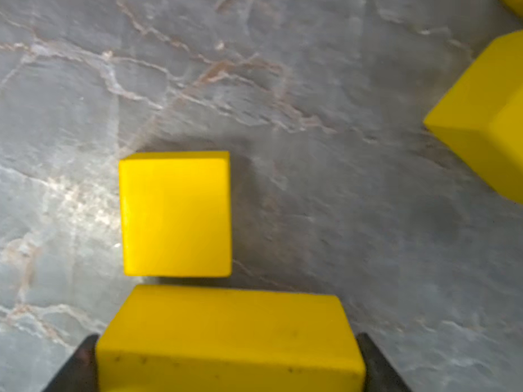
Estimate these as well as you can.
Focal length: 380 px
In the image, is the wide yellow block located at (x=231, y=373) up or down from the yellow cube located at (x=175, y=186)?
down
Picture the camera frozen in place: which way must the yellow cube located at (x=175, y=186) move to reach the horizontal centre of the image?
right
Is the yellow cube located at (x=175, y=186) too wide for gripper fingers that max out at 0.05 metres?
no
